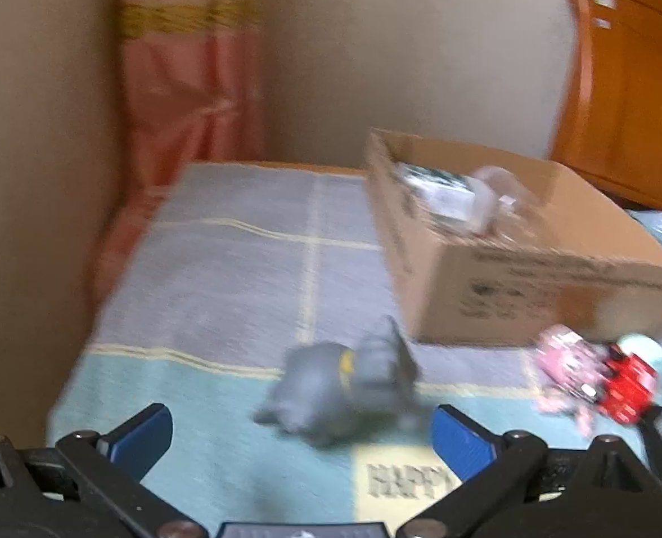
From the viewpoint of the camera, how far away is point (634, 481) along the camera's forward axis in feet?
0.202

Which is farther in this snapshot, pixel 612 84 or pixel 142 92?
pixel 612 84

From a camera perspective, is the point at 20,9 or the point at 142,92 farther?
the point at 142,92

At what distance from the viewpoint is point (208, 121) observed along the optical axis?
62.4cm

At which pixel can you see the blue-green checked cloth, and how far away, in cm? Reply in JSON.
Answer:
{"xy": [223, 269], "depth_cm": 29.8}

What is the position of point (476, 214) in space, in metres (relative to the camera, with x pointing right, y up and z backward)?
(0.127, 0.049, -0.350)

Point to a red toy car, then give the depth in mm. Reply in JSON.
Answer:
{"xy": [628, 388], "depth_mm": 218}

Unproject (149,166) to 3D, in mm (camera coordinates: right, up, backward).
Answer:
(-307, 181, -660)

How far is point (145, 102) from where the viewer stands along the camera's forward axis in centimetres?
59.2

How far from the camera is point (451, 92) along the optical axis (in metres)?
0.908

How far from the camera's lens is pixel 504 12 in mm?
788

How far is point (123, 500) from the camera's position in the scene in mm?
61

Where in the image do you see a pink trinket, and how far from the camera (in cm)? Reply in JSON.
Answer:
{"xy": [563, 371], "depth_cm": 22.9}

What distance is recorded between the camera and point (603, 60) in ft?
2.293

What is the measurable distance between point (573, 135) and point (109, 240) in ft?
3.094

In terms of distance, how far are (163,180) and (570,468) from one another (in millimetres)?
694

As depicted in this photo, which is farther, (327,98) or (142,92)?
(327,98)

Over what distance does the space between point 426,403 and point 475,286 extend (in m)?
0.074

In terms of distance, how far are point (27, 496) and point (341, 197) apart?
39.8cm

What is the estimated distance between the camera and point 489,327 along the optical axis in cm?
25.9
